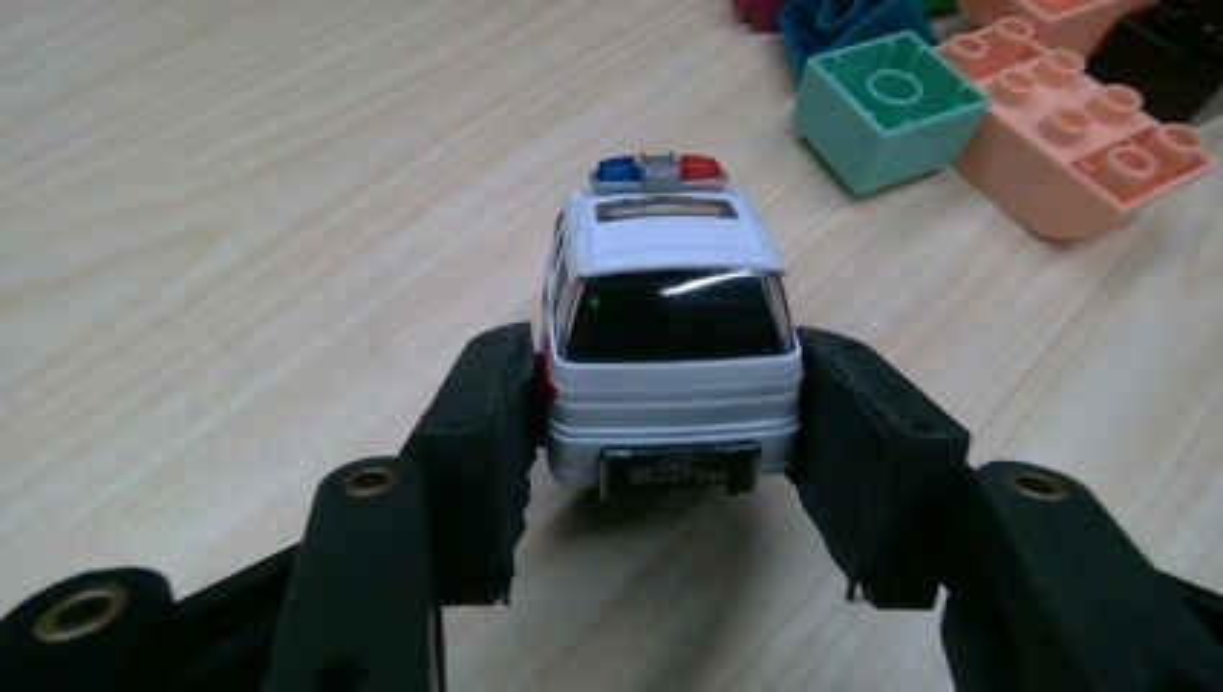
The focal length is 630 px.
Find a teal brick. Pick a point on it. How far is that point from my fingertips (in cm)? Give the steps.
Where the fingertips would meet: pixel (664, 387), depth ~ 11.4 cm
Teal brick: pixel (889, 111), depth ~ 15.0 cm
Ahead = object depth - fingertip depth = 15.0 - 11.4 = 3.6 cm
Right of the fingertips ~ 5.8 cm
Down from the fingertips ~ -6.4 cm
Straight-line distance = sqrt(ahead**2 + right**2 + down**2) = sqrt(3.6**2 + 5.8**2 + (-6.4)**2) = 9.4 cm
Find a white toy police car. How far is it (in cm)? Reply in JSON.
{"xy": [664, 338], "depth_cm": 8.2}
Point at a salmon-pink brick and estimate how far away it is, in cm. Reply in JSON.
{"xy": [1077, 136], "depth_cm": 14.3}
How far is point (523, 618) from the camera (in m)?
0.109
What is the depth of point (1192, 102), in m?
0.167
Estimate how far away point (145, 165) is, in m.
0.171
